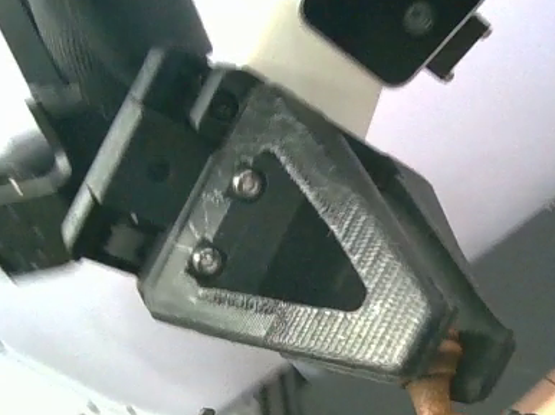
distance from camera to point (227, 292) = 13.0 cm.
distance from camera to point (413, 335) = 9.2 cm.
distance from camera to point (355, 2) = 15.3 cm.
